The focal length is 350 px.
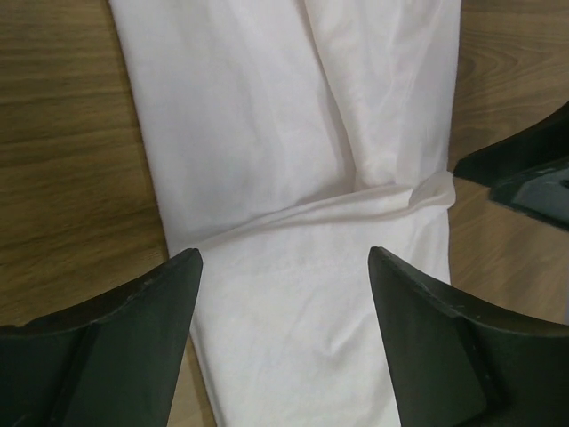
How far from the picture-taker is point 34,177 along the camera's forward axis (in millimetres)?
126

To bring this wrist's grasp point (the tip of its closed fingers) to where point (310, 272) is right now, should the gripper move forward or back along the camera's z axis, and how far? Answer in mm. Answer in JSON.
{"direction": "forward", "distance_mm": 55}

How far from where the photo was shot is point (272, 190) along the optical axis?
0.18 metres

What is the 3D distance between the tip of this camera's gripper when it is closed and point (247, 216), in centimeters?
4.0

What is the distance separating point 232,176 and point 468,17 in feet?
0.83

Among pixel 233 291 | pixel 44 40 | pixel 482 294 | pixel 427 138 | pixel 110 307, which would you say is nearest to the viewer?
pixel 110 307

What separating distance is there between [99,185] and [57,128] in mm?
25

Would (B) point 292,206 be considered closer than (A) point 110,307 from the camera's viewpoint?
No

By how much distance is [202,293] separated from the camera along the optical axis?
0.545 feet

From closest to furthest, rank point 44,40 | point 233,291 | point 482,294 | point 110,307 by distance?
point 110,307 → point 44,40 → point 233,291 → point 482,294

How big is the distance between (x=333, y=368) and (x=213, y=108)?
0.586ft

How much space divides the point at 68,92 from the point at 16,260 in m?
0.07

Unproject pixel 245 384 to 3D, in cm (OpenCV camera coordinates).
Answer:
(-2.2, 9.6, 18.7)

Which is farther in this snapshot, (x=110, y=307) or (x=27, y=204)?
(x=27, y=204)

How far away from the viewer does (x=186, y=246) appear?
0.16 m

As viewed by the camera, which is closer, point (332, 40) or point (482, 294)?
point (332, 40)

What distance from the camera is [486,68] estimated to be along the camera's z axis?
31.3cm

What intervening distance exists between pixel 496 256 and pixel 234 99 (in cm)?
35.5

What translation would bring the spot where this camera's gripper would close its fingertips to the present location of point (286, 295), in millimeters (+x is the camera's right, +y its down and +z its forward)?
(2, 31, 46)

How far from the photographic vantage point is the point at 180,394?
171 mm

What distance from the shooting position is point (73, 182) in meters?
0.13

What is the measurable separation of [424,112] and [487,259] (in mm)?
214

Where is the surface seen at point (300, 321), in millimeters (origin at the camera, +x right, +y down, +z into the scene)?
(9, 66, 204)

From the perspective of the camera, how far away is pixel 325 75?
0.643 ft

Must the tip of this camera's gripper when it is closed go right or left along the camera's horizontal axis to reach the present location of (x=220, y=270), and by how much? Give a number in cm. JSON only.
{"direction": "left", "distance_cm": 3.1}

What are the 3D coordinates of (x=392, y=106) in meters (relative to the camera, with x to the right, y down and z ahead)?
(0.068, -0.066, 0.220)

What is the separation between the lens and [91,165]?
13.7cm
